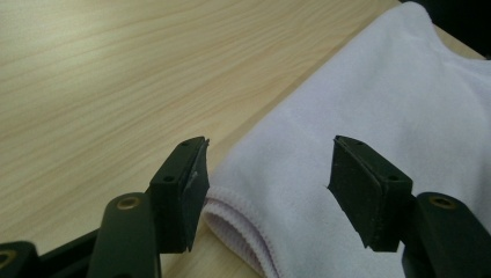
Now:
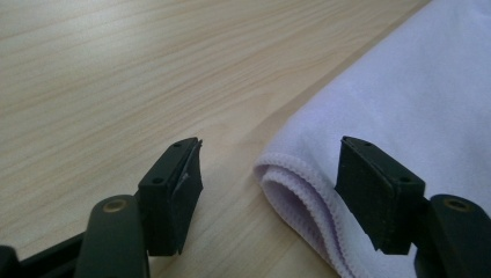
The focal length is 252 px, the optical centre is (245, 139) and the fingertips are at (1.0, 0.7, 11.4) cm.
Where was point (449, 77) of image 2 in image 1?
[385, 94]
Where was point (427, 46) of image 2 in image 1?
[364, 68]
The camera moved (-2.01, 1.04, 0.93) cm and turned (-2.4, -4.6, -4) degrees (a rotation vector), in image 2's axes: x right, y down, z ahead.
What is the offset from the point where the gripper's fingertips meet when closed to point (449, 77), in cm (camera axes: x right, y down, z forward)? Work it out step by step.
Match in image 1: (385, 94)
Lens distortion: small, but the parallax is too slight for a reliable depth
Depth by eye: about 20.6 cm
Right of the camera: about 16.9 cm
Down from the camera: about -5.1 cm
Offset = (right, down, depth) - fingertips = (16.9, -5.1, 20.6) - (1.0, 0.7, 11.4) = (15.9, -5.8, 9.2) cm
Would the fingertips close on that exact spot? no
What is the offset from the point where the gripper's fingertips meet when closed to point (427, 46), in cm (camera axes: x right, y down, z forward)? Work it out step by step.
Match in image 1: (364, 68)
Lens distortion: small
With the camera's turn undone = (364, 68) rotated by (2.4, 4.6, 4) degrees = (397, 63)
Parallax in x = 397 - 427 = -30 px
Pixels from centre = 397 - 245 = 152 px
Depth = (focal length * move right - pixels from centre * move ahead) / parallax = (252 * (-2.01) - 152 * 0.93) / (-30) = (-506.52 - 141.36) / (-30) = -647.88 / (-30) = 21.6 cm
Right of the camera: about 15.8 cm
Down from the camera: about -8.0 cm
Offset = (right, down, depth) - fingertips = (15.8, -8.0, 21.6) - (1.0, 0.7, 11.4) = (14.8, -8.7, 10.2) cm
Would the fingertips close on that exact spot? no
